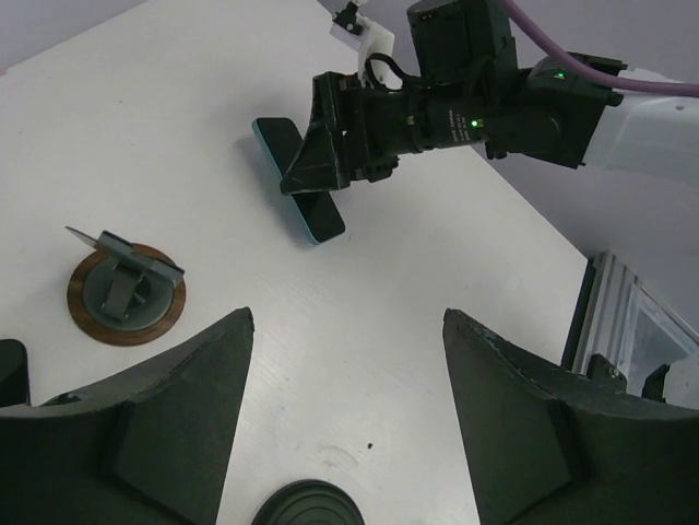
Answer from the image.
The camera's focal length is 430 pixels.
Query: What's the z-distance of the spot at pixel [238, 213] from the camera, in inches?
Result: 17.8 in.
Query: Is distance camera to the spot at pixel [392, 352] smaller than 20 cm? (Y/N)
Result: N.
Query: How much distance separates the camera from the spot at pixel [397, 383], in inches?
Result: 18.6 in.
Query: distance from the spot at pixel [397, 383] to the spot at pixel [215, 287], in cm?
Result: Roughly 21.9 cm.
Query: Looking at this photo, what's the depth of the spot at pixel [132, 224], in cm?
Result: Approximately 40.0 cm.
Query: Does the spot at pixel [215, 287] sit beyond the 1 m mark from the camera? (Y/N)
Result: N.
